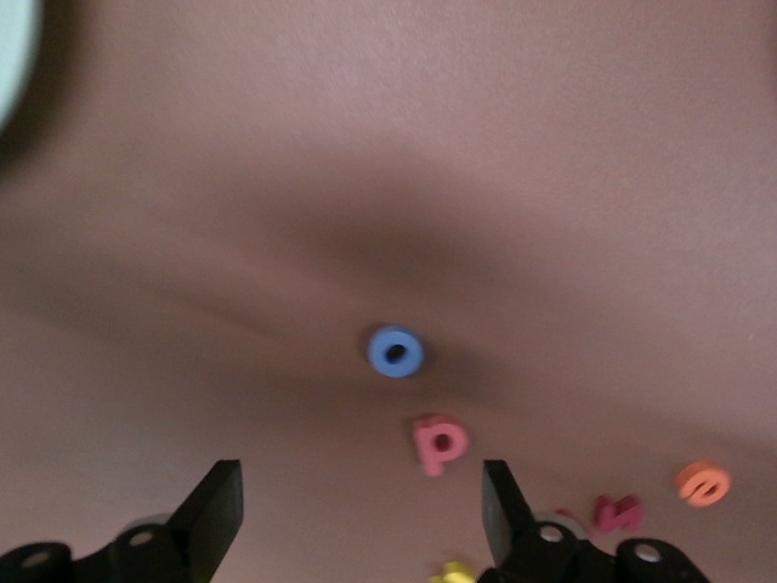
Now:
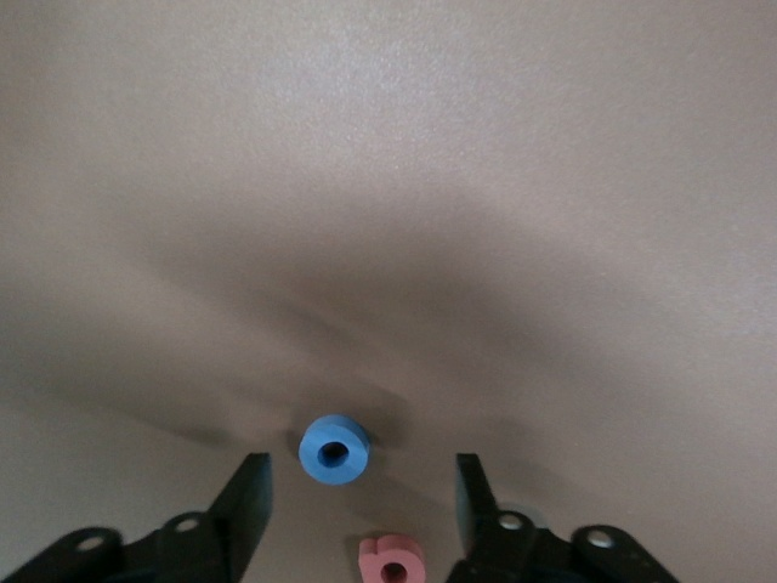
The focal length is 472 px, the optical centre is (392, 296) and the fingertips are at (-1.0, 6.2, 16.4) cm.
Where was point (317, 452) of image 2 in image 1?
[382, 352]
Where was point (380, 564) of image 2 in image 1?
[432, 435]
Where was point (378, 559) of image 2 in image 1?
[430, 431]
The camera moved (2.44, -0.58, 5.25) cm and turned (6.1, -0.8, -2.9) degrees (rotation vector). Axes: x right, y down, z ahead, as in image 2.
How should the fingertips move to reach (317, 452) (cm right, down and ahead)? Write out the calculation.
Match in image 1: (382, 352)
Lens distortion: small
With the camera's turn undone = (382, 352) rotated by (-6.1, 0.8, 2.9) degrees = (384, 403)
Shift in x = 384 − 317 = 67 px
Pixels from centre = 384 − 392 = -8 px
Depth = (focal length × move right − pixels from centre × move ahead) ÷ shift = (472 × 2.44 − (-8) × 5.25) ÷ 67 = (1151.68 − (-42)) ÷ 67 = 1193.68 ÷ 67 = 17.8 cm
Right of the camera = (x − centre x) × depth ÷ focal length = (317 − 392) × 17.8 ÷ 472 = -2.8 cm
Down from the camera = (y − centre y) × depth ÷ focal length = (452 − 296) × 17.8 ÷ 472 = 5.9 cm
From the fingertips = (right, down, depth) − fingertips = (-2.8, 5.9, 17.8) − (-1.0, 6.2, 16.4) = (-1.8, -0.3, 1.4) cm
Between the fingers? maybe
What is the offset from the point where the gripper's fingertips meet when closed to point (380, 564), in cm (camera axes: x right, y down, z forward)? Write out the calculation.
Match in image 1: (432, 435)
Lens distortion: small
With the camera's turn undone = (432, 435) rotated by (-6.1, 0.8, 2.9) degrees = (432, 494)
Shift in y = 494 − 564 = -70 px
Pixels from centre = 494 − 296 = 198 px
Depth = (focal length × move down − pixels from centre × move ahead) ÷ shift = (472 × (-0.58) − 198 × 5.25) ÷ (-70) = (-273.76 − 1039.5) ÷ (-70) = -1313.26 ÷ (-70) = 18.8 cm
Right of the camera = (x − centre x) × depth ÷ focal length = (380 − 392) × 18.8 ÷ 472 = -0.5 cm
Down from the camera = (y − centre y) × depth ÷ focal length = (564 − 296) × 18.8 ÷ 472 = 10.7 cm
From the fingertips = (right, down, depth) − fingertips = (-0.5, 10.7, 18.8) − (-1.0, 6.2, 16.4) = (0.5, 4.5, 2.4) cm
Between the fingers? no
